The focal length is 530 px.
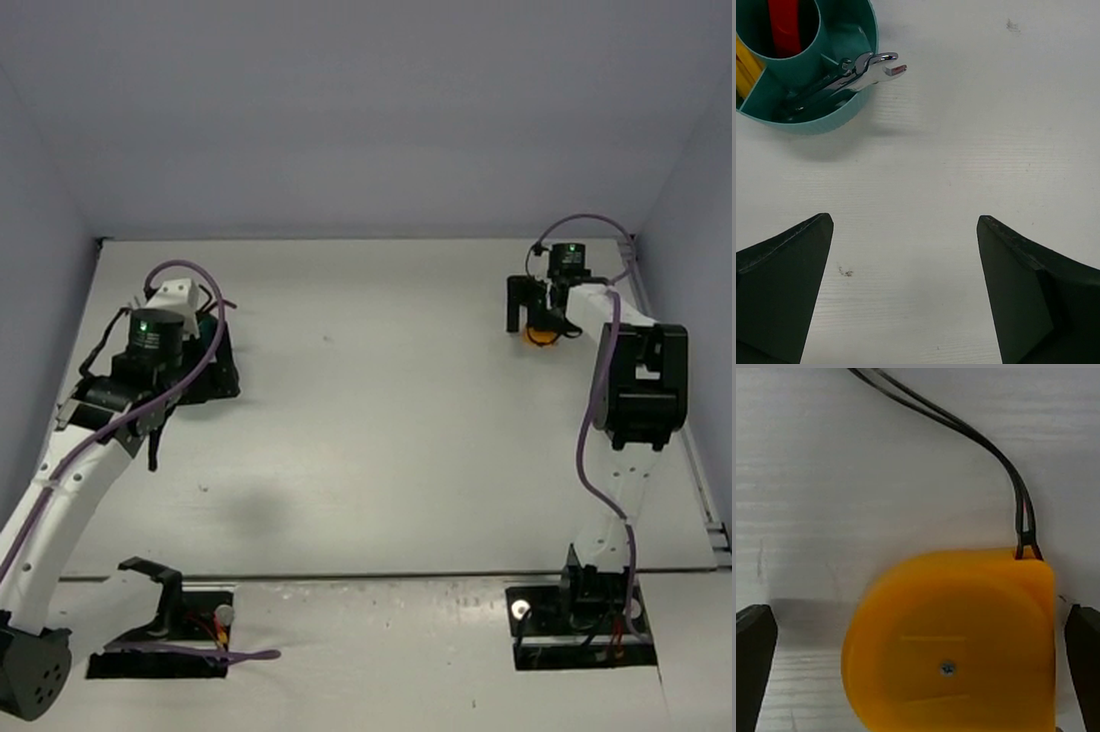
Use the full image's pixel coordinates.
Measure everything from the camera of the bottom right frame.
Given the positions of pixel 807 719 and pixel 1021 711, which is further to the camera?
pixel 807 719

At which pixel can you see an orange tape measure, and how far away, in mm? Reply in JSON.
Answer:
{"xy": [949, 655], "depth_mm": 133}

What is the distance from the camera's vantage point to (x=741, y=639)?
12.4cm

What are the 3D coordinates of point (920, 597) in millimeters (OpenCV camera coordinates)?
(1, 12, 131)

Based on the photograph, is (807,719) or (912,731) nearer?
(912,731)

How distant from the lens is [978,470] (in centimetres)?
14.1

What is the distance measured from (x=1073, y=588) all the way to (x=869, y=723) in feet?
0.221

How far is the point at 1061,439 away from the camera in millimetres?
139

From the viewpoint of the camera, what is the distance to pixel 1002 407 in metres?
0.137

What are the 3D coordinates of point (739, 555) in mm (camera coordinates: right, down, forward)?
(-50, 2, 149)

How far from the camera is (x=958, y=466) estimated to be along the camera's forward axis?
141mm

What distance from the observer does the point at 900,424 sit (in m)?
0.139

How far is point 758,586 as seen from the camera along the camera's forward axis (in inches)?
5.96

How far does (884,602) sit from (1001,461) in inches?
1.89

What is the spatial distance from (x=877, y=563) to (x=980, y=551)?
0.095 feet

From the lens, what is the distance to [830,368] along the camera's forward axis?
0.135 m
